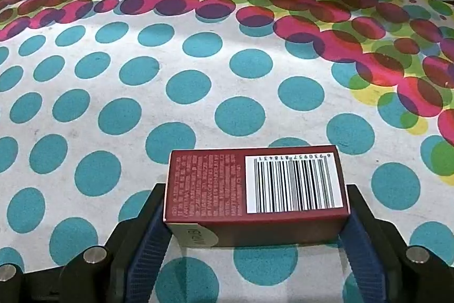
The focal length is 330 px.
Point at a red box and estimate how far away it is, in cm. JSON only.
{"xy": [269, 196], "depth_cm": 10.3}
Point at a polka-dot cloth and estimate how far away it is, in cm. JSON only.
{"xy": [94, 67], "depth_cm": 18.4}
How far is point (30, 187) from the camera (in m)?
0.130
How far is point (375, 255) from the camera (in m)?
0.077
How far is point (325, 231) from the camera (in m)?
0.109
